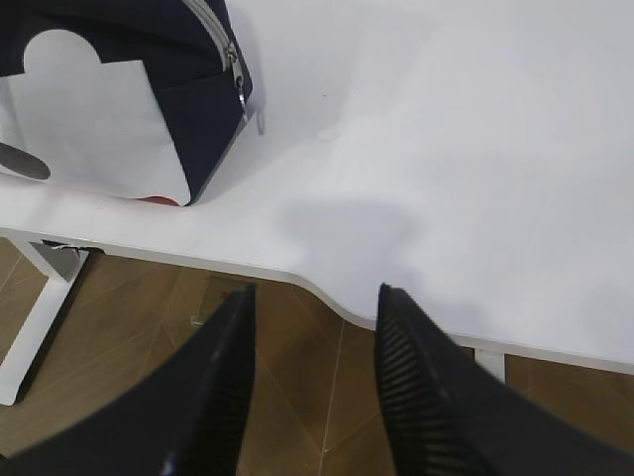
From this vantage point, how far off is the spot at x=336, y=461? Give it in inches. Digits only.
39.7
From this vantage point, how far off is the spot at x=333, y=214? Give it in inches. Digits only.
14.5
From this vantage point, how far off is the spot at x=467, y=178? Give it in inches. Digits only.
15.1
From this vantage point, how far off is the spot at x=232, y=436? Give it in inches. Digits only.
3.7
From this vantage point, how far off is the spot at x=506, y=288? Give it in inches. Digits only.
13.1
